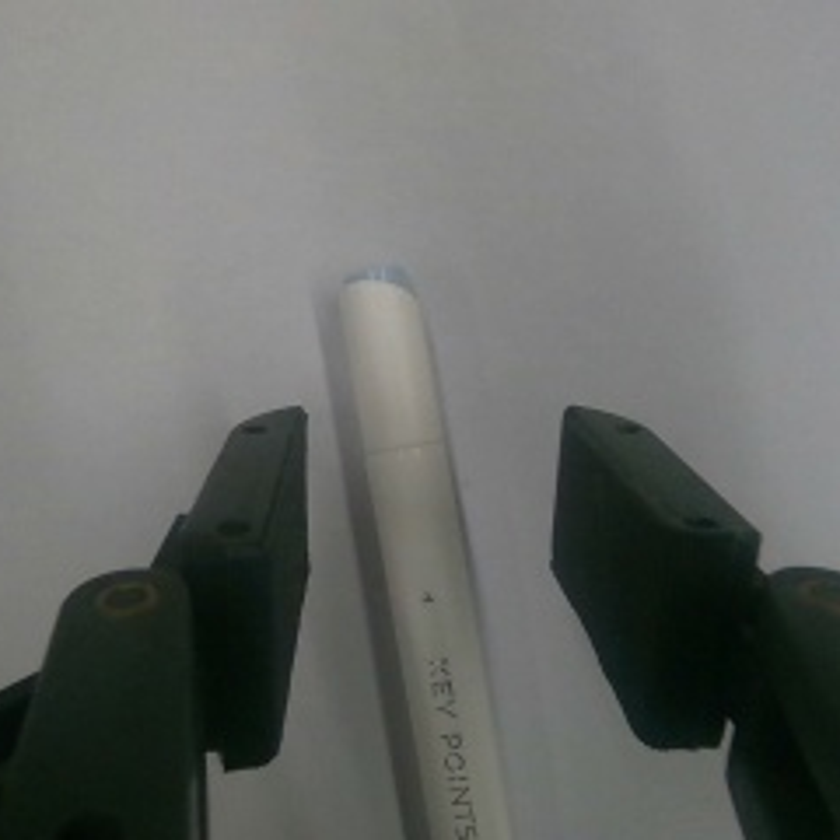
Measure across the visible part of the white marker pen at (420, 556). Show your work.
Physical span ≈ 1.3 cm
Endpoints: (384, 563), (466, 549)
Span in pixels = √((466 − 384)² + (563 − 549)²) = 83 px
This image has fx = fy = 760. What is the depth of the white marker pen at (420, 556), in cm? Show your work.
Depth = focal length × physical span ÷ span in pixels = 760 × 1.3 ÷ 83 = 11.9 cm
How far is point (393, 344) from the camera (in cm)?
11.4
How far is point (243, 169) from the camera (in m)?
0.12
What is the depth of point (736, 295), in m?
0.13
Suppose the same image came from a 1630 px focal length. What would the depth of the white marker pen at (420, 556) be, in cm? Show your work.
Depth = focal length × physical span ÷ span in pixels = 1630 × 1.3 ÷ 83 = 25.5 cm
